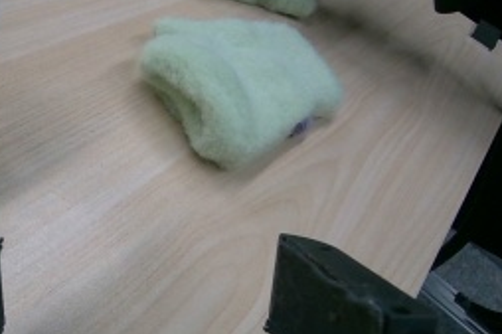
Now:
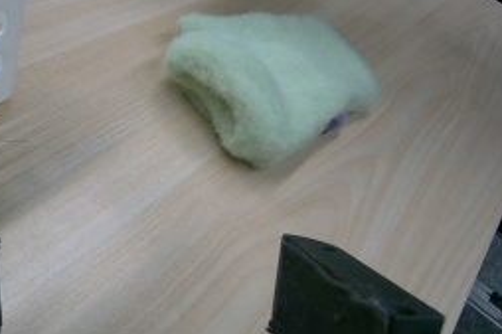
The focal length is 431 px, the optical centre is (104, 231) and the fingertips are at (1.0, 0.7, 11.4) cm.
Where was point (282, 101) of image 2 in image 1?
[249, 105]
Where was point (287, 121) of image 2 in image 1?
[253, 125]
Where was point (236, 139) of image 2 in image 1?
[203, 140]
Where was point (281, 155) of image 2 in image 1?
[246, 157]
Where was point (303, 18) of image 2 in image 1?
[274, 26]
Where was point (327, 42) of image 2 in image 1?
[295, 50]
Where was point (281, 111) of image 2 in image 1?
[248, 115]
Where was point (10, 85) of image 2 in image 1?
out of view
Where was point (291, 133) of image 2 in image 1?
[256, 136]
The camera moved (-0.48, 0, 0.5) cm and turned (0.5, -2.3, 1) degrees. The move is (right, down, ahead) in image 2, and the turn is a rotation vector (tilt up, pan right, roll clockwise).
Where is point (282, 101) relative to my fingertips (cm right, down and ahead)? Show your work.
Same point in image 1: (249, 105)
Lens distortion: small
With the camera's turn undone = (249, 105) rotated by (-0.5, 2.3, -1) degrees = (266, 105)
Parallax in x = 266 - 282 = -16 px
Pixels from centre = 266 - 104 = 162 px
Depth = (focal length * move right - pixels from centre * move ahead) / parallax = (431 * (-0.48) - 162 * 0.5) / (-16) = (-206.88 - 81) / (-16) = -287.88 / (-16) = 18.0 cm
Right of the camera = (x - centre x) * depth / focal length = (282 - 104) * 18.0 / 431 = 7.4 cm
Down from the camera = (y - centre y) * depth / focal length = (101 - 231) * 18.0 / 431 = -5.4 cm
Offset = (right, down, depth) - fingertips = (7.4, -5.4, 18.0) - (1.0, 0.7, 11.4) = (6.4, -6.1, 6.6) cm
Between the fingers? no
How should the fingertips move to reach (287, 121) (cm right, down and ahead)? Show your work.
Same point in image 1: (253, 125)
Lens distortion: small
With the camera's turn undone = (253, 125) rotated by (-0.5, 2.3, -1) degrees = (270, 125)
Parallax in x = 270 - 287 = -17 px
Pixels from centre = 270 - 104 = 166 px
Depth = (focal length * move right - pixels from centre * move ahead) / parallax = (431 * (-0.48) - 166 * 0.5) / (-17) = (-206.88 - 83) / (-17) = -289.88 / (-17) = 17.1 cm
Right of the camera = (x - centre x) * depth / focal length = (287 - 104) * 17.1 / 431 = 7.3 cm
Down from the camera = (y - centre y) * depth / focal length = (121 - 231) * 17.1 / 431 = -4.4 cm
Offset = (right, down, depth) - fingertips = (7.3, -4.4, 17.1) - (1.0, 0.7, 11.4) = (6.3, -5.1, 5.7) cm
Between the fingers? no
